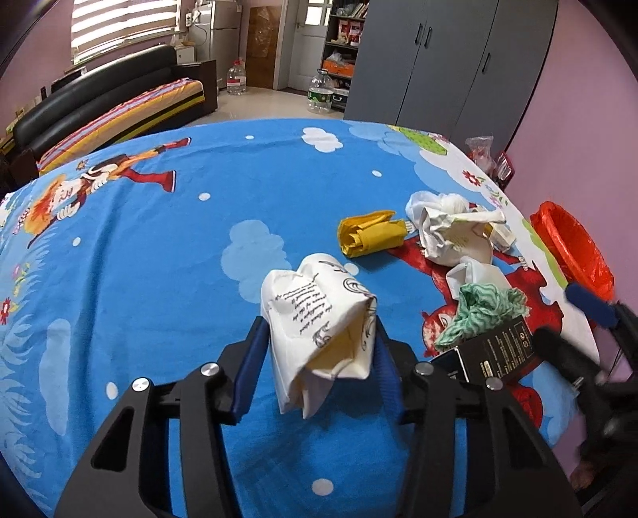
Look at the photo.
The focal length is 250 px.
Operator: what's the real distance the spot at pixel (487, 85) to the spot at pixel (334, 375)
1. 108.6 centimetres
2. 181.9 centimetres
Robot: 2.
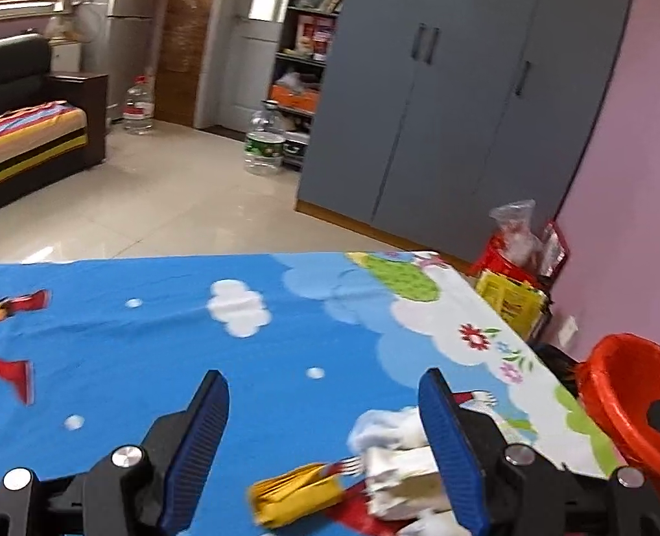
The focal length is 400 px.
Operator: what's the real distance the spot at pixel (349, 154) to the spot at pixel (365, 392)
1. 158.9 centimetres
2. 310.0 centimetres
Robot: 1.
